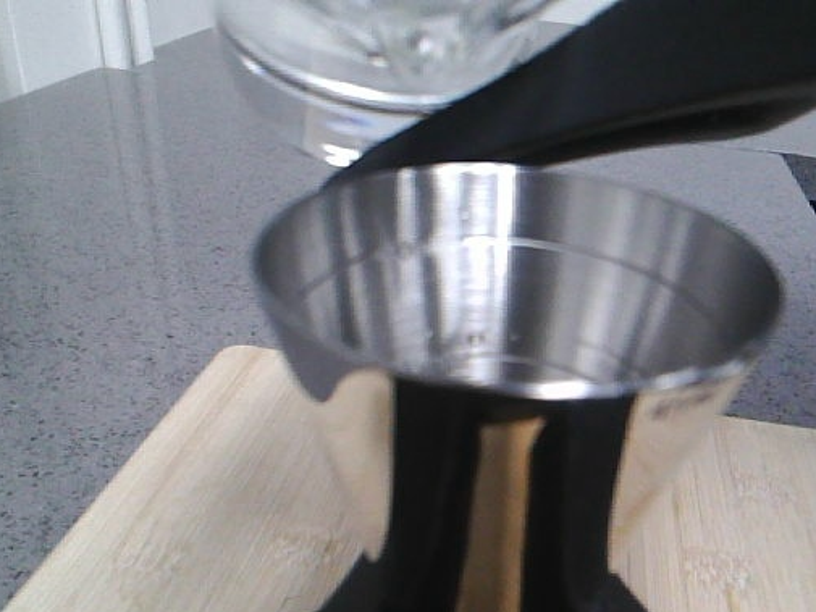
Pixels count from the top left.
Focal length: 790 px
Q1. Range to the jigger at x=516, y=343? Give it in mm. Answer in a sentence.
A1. The camera sees the jigger at x=516, y=343 at a depth of 95mm.

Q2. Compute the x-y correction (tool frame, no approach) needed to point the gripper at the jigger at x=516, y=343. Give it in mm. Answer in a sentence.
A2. In the plane at right angles to the fingers, the tool must move to align with the jigger at x=516, y=343 by 4mm right and 40mm up.

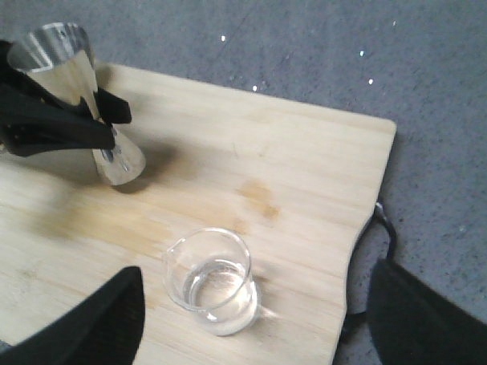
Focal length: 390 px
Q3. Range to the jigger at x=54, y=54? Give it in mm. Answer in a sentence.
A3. The camera sees the jigger at x=54, y=54 at a depth of 246mm.

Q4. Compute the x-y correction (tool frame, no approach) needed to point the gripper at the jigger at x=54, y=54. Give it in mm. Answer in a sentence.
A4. In the plane at right angles to the fingers, the tool must move to align with the jigger at x=54, y=54 by 126mm left and 60mm up.

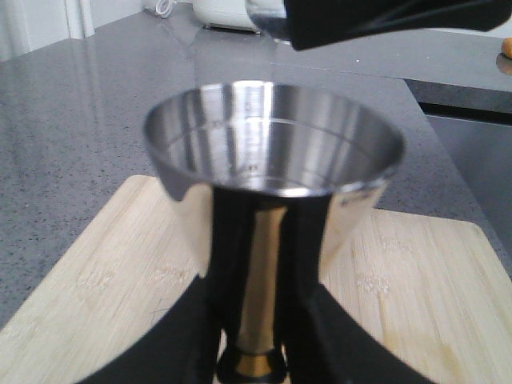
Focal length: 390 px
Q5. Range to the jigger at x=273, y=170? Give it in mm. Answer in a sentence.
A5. The camera sees the jigger at x=273, y=170 at a depth of 96mm.

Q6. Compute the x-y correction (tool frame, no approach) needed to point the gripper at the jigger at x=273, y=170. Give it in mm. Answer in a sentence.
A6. In the plane at right angles to the fingers, the tool must move to align with the jigger at x=273, y=170 by 4mm right and 40mm up.

